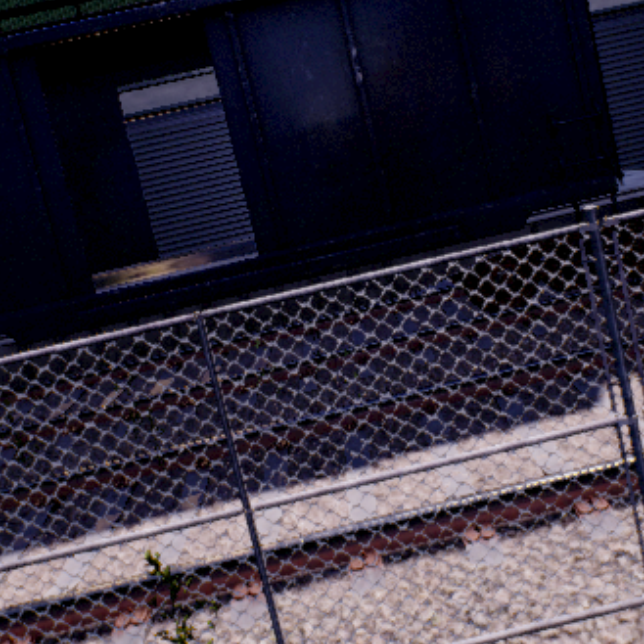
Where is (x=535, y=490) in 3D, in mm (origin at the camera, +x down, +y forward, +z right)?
(1081, 4395, 1453)

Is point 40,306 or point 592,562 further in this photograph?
point 40,306

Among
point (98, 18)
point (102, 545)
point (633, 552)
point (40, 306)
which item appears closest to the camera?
point (102, 545)

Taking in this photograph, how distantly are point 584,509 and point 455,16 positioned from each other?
18.1ft

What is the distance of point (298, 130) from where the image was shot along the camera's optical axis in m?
7.28

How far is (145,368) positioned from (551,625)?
8092mm

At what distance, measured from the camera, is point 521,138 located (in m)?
7.26

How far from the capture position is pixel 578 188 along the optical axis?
7377mm

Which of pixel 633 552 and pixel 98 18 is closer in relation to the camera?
pixel 633 552

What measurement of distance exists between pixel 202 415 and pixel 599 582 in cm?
529

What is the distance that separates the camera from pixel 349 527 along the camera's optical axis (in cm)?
447

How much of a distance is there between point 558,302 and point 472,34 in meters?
3.63

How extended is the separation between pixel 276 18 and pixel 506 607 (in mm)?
6259

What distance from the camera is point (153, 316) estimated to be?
8.03 metres

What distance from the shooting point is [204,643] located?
4.20 metres

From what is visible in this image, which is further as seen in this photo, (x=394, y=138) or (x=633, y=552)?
(x=394, y=138)

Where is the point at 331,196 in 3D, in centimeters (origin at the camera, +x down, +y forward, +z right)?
(-157, 747, 14)

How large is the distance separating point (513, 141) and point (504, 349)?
2.54 meters

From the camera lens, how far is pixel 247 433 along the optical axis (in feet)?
21.5

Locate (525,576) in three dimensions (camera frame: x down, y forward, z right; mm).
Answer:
(1440, 3932, 1214)

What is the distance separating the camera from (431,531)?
444cm

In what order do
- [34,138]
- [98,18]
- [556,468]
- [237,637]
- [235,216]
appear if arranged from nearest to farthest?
[237,637], [556,468], [98,18], [34,138], [235,216]

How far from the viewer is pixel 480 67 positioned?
7.06 meters
